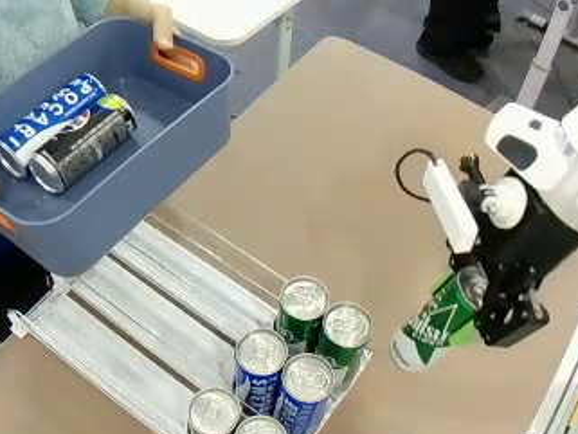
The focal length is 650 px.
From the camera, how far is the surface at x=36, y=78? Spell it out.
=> sixty-six centimetres
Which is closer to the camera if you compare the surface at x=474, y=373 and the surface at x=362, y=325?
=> the surface at x=362, y=325
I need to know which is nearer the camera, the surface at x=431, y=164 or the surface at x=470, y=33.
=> the surface at x=431, y=164
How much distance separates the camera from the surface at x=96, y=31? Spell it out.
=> seventy centimetres
